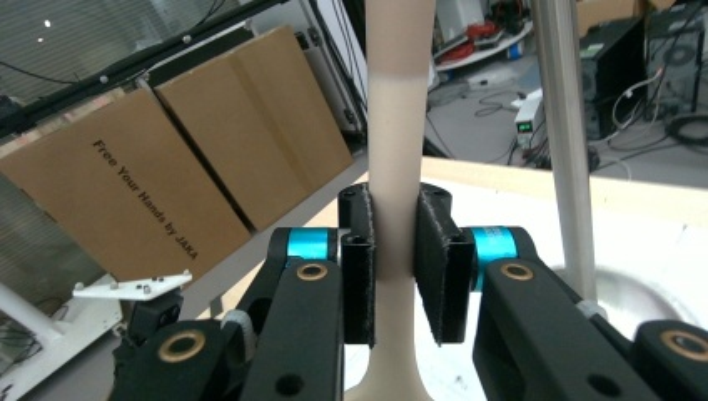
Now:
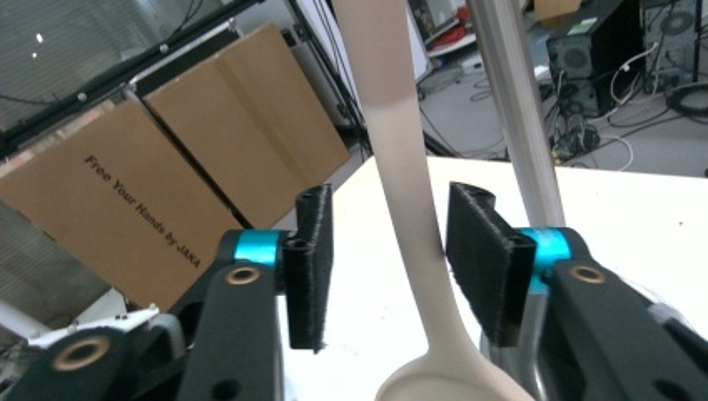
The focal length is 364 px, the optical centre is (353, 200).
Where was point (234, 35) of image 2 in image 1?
[249, 34]
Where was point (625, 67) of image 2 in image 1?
[628, 93]
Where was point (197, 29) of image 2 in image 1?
[217, 24]
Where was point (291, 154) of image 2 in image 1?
[295, 154]
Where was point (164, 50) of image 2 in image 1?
[187, 41]
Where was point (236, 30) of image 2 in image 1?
[251, 30]
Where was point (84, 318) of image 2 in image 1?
[74, 303]
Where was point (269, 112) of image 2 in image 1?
[277, 112]
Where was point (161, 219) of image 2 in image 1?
[162, 209]
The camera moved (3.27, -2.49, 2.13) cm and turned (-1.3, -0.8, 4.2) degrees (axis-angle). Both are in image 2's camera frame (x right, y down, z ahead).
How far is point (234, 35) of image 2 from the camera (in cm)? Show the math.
Same point in image 1: (249, 34)
Lens distortion: small
With the camera's turn undone = (249, 34) rotated by (1.3, 0.8, -4.2) degrees = (241, 33)
Shift in x = 241 - 234 = 7 px, too small to triangulate
Depth by eye ≈ 198.6 cm
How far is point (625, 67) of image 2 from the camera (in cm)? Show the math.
Same point in image 1: (628, 93)
Lens distortion: small
With the camera's turn undone = (628, 93) rotated by (1.3, 0.8, -4.2) degrees = (629, 62)
Shift in y = 62 - 67 = -5 px, too small to triangulate
Depth by eye ≈ 136.3 cm
